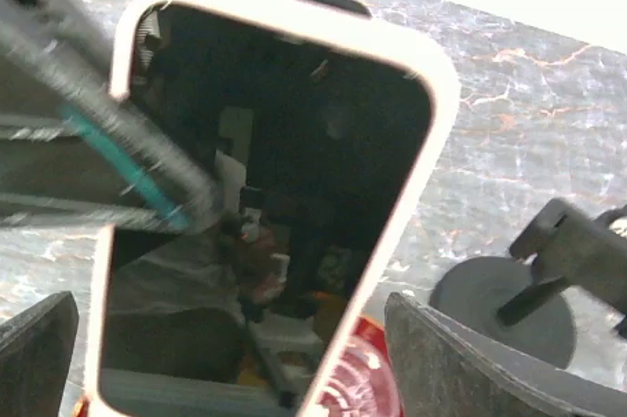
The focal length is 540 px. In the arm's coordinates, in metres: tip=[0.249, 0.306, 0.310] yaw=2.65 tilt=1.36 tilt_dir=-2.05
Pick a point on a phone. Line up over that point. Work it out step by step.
Phone: at (268, 202)
Spot straight below the gripper: (233, 317)
Error right in the image ~ 0.012 m
Error up in the image ~ 0.019 m
Image right, in the arm's axes = (cos(yaw), sin(yaw)) = (cos(2.65), sin(2.65)) = (-0.882, 0.472)
Image up, in the arm's axes = (-sin(yaw), cos(yaw)) = (-0.472, -0.882)
Move = error right * image right + error up * image up = 0.012 * (-0.882, 0.472) + 0.019 * (-0.472, -0.882) = (-0.020, -0.011) m
New position = tip + move = (0.249, 0.306) + (-0.020, -0.011) = (0.229, 0.295) m
Distance to move = sqrt((-0.020)**2 + (-0.011)**2) = 0.023 m
Lined up to begin with (within 0.02 m)? 0.023 >= 0.02, so no
